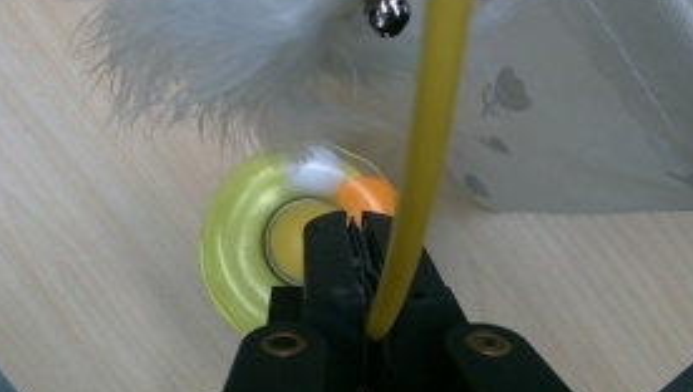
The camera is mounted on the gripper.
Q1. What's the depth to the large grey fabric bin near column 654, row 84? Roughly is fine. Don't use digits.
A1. sixteen centimetres

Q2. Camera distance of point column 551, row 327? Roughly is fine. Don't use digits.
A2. thirty-five centimetres

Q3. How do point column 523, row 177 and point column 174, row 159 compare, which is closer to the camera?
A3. point column 523, row 177

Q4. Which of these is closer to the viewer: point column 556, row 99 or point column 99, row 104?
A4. point column 556, row 99

